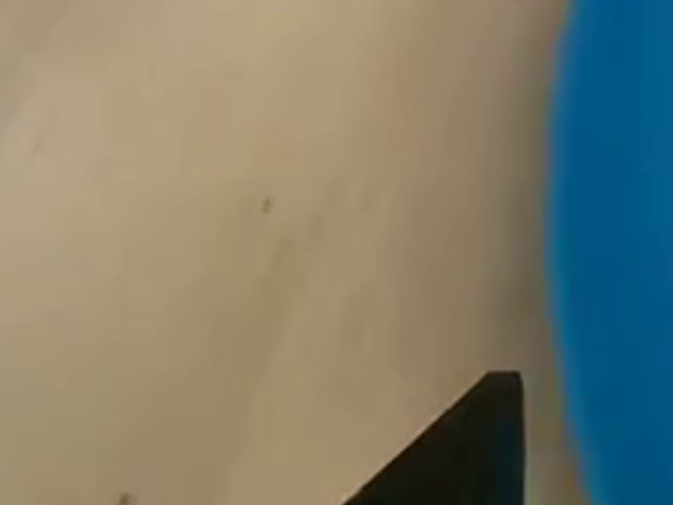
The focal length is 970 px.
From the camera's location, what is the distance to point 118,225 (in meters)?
0.150

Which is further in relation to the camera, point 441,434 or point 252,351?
point 252,351

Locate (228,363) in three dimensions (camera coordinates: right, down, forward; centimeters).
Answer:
(-1.5, 1.7, 15.1)

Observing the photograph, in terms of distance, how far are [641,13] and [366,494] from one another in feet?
0.312

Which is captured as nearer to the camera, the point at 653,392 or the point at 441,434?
the point at 441,434

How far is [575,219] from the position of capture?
13.4 centimetres

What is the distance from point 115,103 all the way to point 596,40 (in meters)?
0.072

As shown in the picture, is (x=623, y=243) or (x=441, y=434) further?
(x=623, y=243)

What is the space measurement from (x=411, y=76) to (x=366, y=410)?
0.053 m

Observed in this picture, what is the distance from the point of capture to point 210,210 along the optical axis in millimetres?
152

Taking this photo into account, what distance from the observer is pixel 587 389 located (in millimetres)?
132

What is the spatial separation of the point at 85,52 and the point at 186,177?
23 millimetres

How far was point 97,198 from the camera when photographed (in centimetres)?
15.0

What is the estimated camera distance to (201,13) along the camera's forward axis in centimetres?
15.3

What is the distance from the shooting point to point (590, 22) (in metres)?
0.136

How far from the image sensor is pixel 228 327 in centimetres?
15.1

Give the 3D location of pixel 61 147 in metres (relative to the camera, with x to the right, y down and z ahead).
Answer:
(-0.039, -0.015, 0.150)

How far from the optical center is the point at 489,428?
0.285ft

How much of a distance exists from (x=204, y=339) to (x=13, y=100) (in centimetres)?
4.4

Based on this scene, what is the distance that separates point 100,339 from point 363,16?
6.3cm

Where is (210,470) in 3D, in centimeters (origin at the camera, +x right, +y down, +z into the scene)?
(-1.8, 3.3, 15.0)
